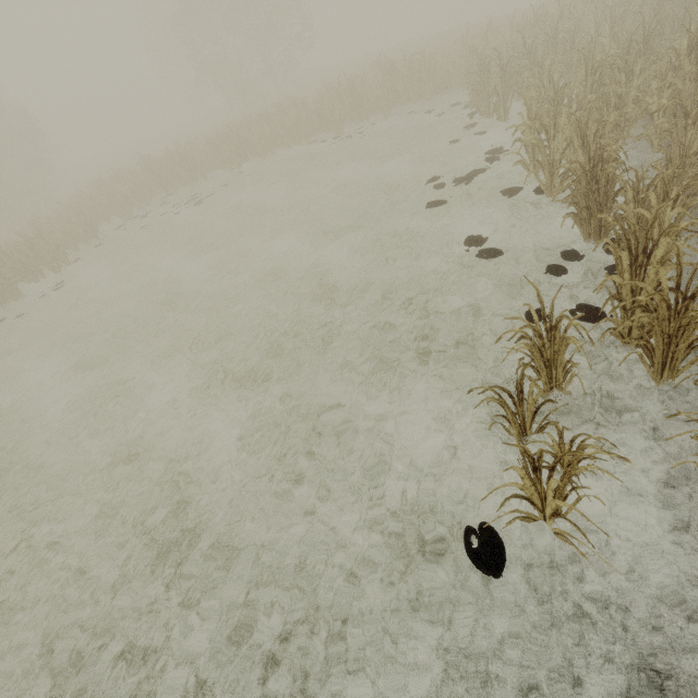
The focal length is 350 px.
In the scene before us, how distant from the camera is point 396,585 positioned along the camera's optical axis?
3.76 metres

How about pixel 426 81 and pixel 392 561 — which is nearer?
pixel 392 561

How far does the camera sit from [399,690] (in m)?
3.18

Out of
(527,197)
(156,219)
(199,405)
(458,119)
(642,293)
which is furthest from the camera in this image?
(156,219)

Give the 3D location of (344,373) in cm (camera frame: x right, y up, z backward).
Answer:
(-9, -44, -621)

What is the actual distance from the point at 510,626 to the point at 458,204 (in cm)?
860

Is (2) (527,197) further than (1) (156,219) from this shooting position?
No

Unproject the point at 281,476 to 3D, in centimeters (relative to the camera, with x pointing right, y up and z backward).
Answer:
(-100, -189, -518)

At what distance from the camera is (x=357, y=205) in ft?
36.2

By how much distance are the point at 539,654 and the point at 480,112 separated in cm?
1455

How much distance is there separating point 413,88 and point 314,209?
33.8 ft

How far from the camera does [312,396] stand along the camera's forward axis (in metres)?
6.08

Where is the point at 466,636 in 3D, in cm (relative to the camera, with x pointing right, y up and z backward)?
(109, -268, -326)

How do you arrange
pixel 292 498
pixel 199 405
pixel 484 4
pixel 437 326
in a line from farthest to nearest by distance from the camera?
pixel 484 4 → pixel 199 405 → pixel 437 326 → pixel 292 498

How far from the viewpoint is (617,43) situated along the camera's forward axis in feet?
29.0

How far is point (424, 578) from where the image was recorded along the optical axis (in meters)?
3.71

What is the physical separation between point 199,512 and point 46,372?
8.07 meters

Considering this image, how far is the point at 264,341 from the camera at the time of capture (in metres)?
7.66

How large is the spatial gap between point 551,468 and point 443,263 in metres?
5.52

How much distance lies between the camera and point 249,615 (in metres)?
4.03

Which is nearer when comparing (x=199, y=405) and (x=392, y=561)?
(x=392, y=561)
